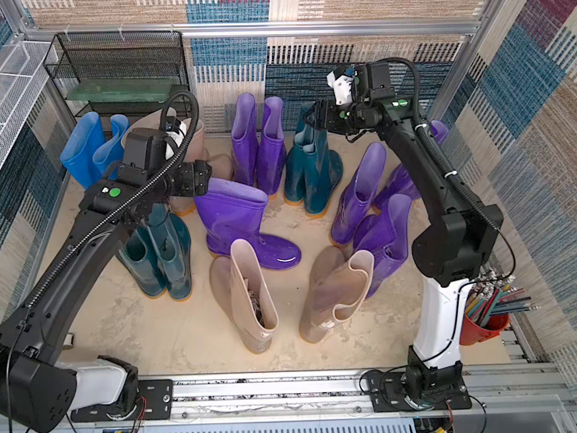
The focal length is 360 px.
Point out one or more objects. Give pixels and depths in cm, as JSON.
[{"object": "slim teal rain boot", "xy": [142, 260], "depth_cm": 66.4}, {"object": "large teal rain boot", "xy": [174, 258], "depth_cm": 66.4}, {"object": "beige boot lying behind", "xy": [349, 279], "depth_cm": 65.4}, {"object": "beige short rain boot", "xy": [238, 276], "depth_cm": 63.9}, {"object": "purple boot at back", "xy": [272, 154], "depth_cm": 88.2}, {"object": "purple tall rain boot", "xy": [245, 141], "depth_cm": 86.4}]
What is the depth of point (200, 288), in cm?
90.3
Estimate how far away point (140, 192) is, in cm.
47.7
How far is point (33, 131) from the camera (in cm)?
101.7
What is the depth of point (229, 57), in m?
1.052
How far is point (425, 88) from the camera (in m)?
1.150
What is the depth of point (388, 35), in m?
1.012
